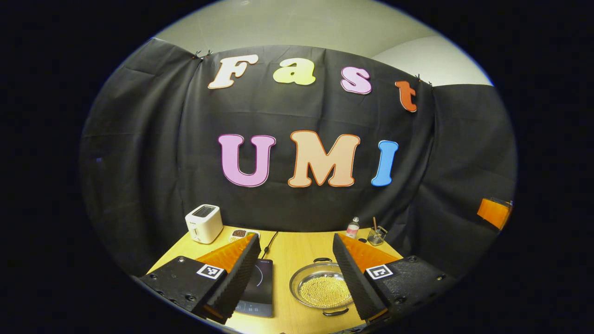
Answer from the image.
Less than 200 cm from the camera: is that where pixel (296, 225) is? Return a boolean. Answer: True
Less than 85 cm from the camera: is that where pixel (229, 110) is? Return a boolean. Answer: True
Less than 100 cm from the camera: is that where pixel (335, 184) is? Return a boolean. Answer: True
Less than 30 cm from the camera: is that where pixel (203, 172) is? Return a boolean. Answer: False
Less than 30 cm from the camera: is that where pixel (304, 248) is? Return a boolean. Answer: False
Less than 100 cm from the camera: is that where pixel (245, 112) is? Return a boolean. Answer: True
